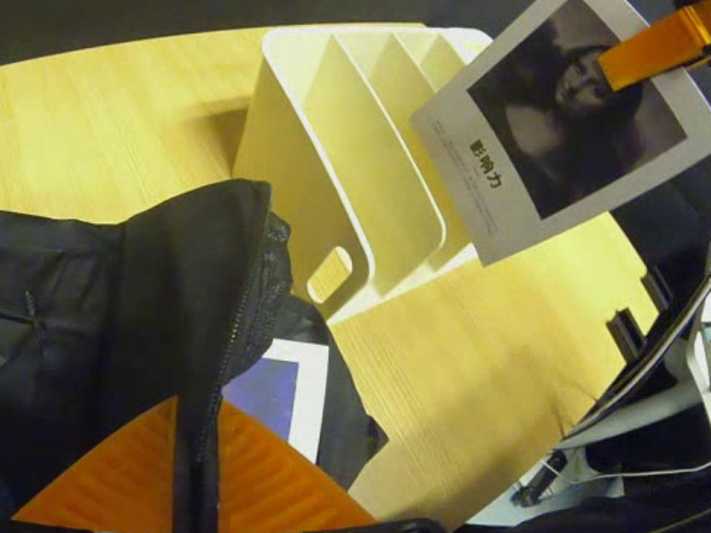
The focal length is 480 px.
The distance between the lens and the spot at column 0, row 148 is 38.9 cm.
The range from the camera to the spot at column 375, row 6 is 71.8 cm.
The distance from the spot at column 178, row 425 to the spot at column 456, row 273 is 49.3 cm.
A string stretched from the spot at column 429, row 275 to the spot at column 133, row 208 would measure 34.4 cm.
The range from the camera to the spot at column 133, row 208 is 43.2 cm.
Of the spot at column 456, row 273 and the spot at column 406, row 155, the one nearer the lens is the spot at column 406, row 155.
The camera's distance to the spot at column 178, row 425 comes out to 11.6 cm.
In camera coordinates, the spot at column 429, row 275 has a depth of 54.9 cm.
